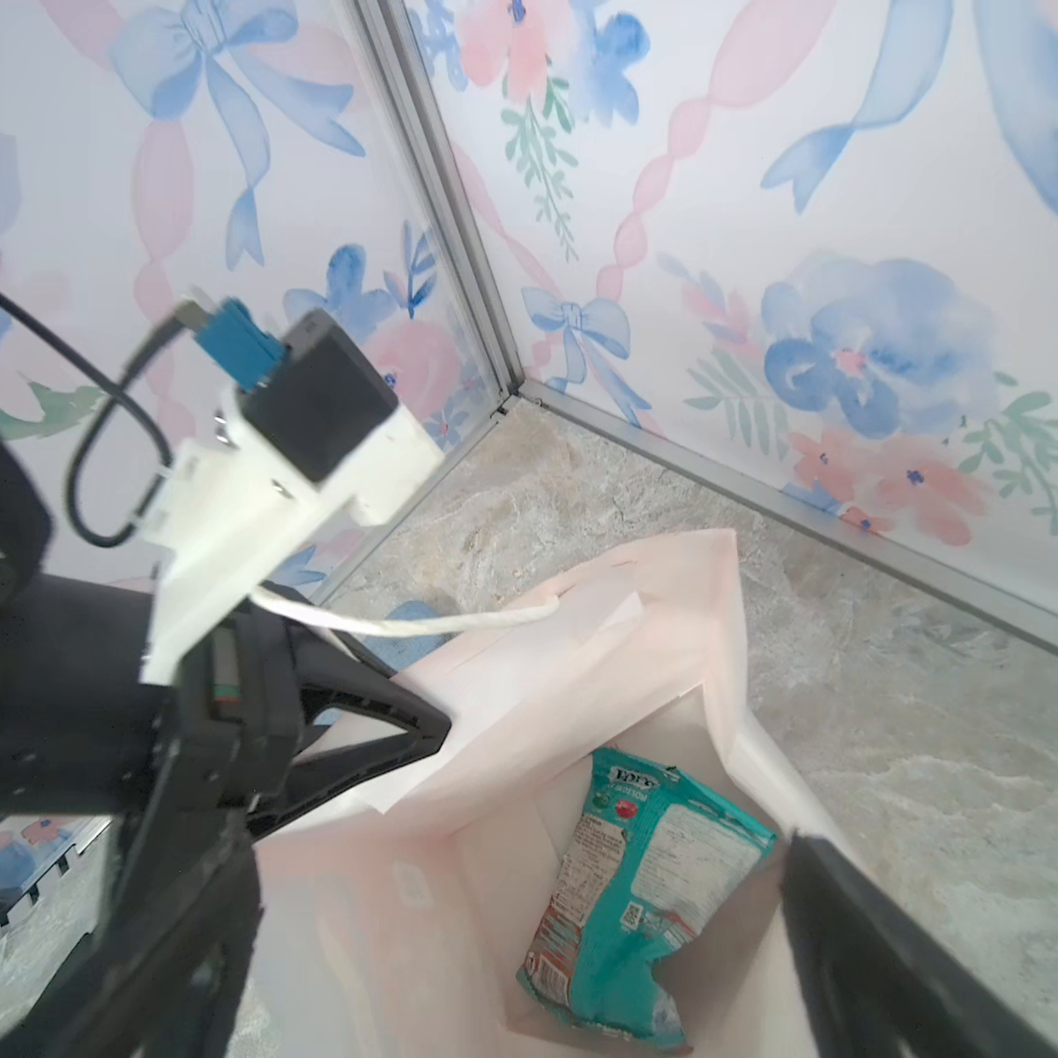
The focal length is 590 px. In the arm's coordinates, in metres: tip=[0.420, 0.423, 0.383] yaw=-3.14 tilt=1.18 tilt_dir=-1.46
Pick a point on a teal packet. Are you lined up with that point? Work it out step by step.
Teal packet: at (665, 846)
Going straight down, the gripper lands at: (665, 1011)
Error right in the picture ≈ 0.015 m
Error up in the picture ≈ 0.066 m
Picture right, in the arm's axes = (cos(yaw), sin(yaw)) = (cos(-3.14), sin(-3.14)) = (-1.000, -0.002)
Picture up, in the arm's axes = (-sin(yaw), cos(yaw)) = (0.002, -1.000)
Move = error right · picture right + error up · picture up = 0.015 · (-1.000, -0.002) + 0.066 · (0.002, -1.000) = (-0.015, -0.066) m
Goal = tip + move = (0.420, 0.423) + (-0.015, -0.066) = (0.405, 0.357) m
Distance to move = √((-0.015)² + (-0.066)²) = 0.068 m
Lined up (within 0.02 m)? 0.068 ≥ 0.02, so no
